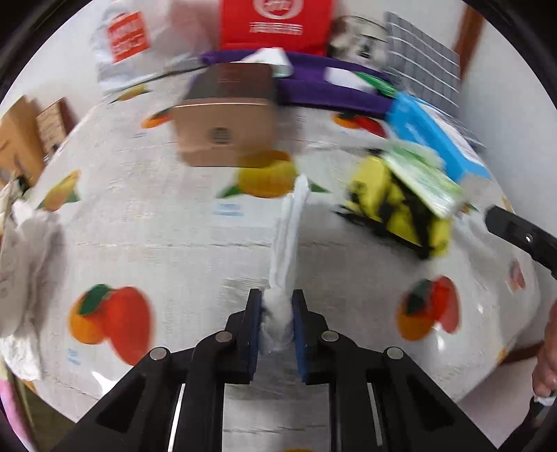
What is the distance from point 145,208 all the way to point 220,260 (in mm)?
80

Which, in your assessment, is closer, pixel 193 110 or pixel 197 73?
pixel 193 110

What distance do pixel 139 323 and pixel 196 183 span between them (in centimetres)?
11.6

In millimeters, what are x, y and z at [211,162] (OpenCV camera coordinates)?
(-55, -68, 171)

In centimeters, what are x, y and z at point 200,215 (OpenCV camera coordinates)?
(-5.5, -1.9, 15.0)

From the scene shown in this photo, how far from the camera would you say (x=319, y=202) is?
0.17m

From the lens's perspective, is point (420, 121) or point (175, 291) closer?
point (175, 291)

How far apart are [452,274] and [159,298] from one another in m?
0.24

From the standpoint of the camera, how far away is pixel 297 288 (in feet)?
0.43

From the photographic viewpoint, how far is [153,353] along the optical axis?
0.210ft

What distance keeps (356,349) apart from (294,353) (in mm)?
54

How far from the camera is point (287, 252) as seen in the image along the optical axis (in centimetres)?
13.6

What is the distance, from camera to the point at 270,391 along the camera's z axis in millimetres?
100

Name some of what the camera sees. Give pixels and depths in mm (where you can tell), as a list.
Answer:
- purple cloth (334, 93): 222 mm
- red paper bag (274, 21)
- blue tissue pack (432, 136): 178 mm
- pale green wipes pack (421, 177): 126 mm
- fruit-printed tablecloth (156, 226): 142 mm
- crumpled white tissue (288, 229): 141 mm

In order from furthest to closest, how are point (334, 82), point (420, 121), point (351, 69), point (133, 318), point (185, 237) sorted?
point (351, 69) → point (334, 82) → point (420, 121) → point (185, 237) → point (133, 318)

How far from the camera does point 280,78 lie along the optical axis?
0.909 feet

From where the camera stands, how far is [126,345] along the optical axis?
0.10m

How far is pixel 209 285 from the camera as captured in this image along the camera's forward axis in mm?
127
